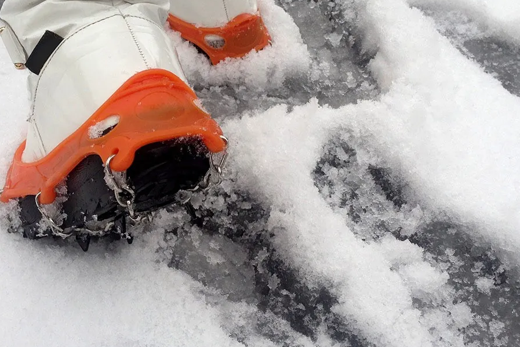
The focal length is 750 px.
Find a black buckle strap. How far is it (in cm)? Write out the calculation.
Location: (43, 51)
Endpoints: (29, 71), (55, 33)
Size in the image = √((55 - 29)² + (71 - 33)²) = 46 px
Physical size ≈ 3.1 cm
Distance from the camera = focal length · physical size / size in the image = 750 · 3.1 / 46 = 50.5 cm
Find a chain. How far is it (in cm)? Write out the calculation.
Location: (128, 198)
Endpoints: (47, 224), (222, 169)
Size in the image = √((222 - 47)² + (224 - 169)²) = 183 px
Physical size ≈ 12.5 cm
Distance from the camera = focal length · physical size / size in the image = 750 · 12.5 / 183 = 51.2 cm
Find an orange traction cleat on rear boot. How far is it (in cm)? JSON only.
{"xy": [122, 137], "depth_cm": 45.7}
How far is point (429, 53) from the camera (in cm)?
74.1
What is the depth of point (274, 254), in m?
0.608
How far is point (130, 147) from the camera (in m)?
0.453
